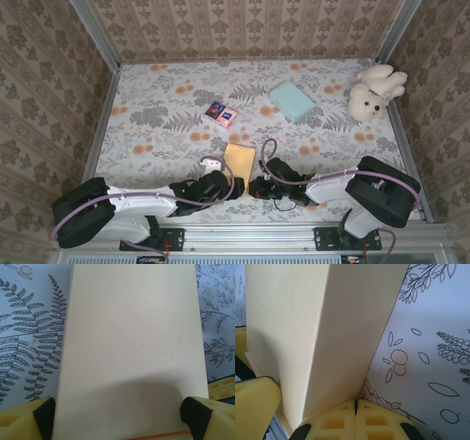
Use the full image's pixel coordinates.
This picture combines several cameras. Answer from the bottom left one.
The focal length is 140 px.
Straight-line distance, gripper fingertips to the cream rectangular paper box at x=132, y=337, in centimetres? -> Around 4.6cm, I'd say.
